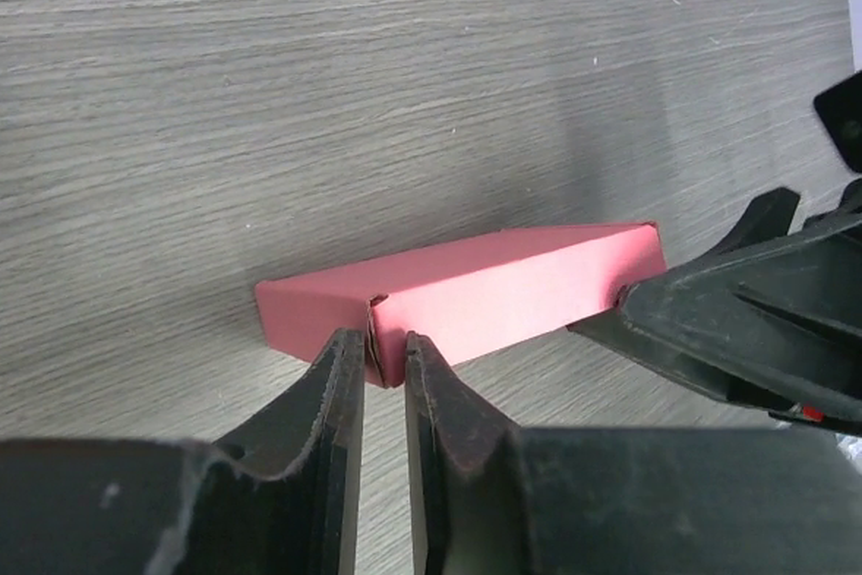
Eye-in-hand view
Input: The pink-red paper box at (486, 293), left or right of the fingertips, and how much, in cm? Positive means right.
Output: +3.1
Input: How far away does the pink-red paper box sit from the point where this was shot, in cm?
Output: 17.0
